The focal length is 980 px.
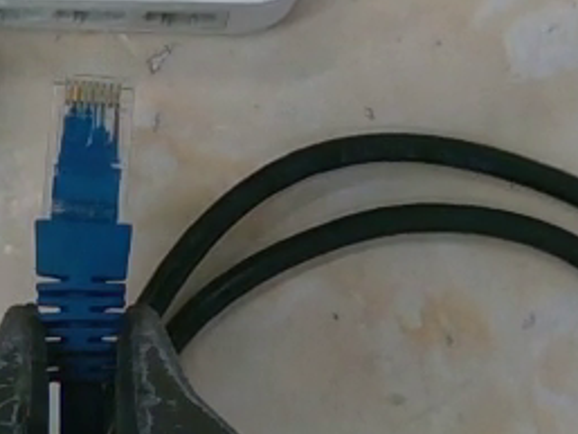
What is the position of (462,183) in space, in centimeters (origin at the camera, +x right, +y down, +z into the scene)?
(3.1, -0.6, 18.8)

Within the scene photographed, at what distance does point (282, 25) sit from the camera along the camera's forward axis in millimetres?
183

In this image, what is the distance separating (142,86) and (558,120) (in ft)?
0.254

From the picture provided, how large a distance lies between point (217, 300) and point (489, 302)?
0.165 ft

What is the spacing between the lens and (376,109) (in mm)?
186

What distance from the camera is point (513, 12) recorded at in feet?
0.624

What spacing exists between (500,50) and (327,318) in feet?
0.195

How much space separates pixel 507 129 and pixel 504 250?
0.022 metres

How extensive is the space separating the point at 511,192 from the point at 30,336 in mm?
101

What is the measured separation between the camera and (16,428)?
9.3cm

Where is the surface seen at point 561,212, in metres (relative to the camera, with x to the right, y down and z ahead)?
(0.049, -0.001, 0.190)

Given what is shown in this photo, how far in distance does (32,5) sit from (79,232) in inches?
1.90

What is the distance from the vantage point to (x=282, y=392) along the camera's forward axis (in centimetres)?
18.1

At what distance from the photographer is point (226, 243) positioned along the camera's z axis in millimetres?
180

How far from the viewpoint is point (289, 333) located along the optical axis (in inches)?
7.15

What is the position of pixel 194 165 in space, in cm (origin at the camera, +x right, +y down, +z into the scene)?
(-1.8, -1.0, 18.0)

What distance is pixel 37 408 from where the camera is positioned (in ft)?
0.328

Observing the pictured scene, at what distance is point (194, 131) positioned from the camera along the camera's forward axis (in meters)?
0.180
